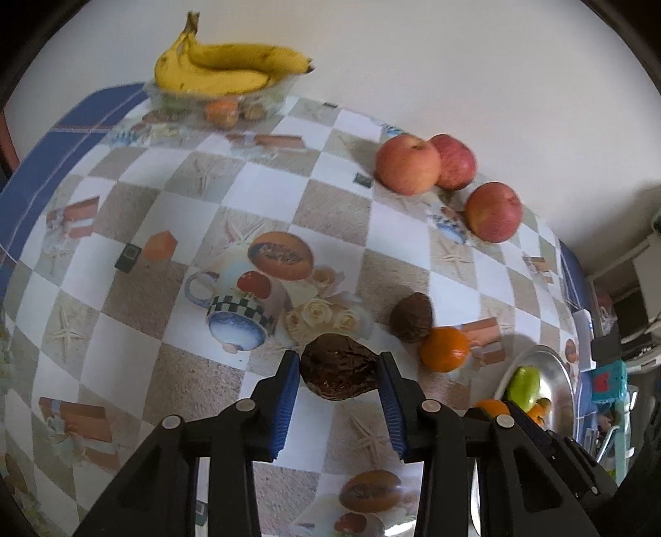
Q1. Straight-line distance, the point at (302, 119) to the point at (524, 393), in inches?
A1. 16.7in

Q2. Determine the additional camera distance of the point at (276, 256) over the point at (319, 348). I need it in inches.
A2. 3.2in

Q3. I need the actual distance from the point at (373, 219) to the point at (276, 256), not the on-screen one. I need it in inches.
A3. 4.0in

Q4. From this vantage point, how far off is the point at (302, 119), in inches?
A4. 11.3in

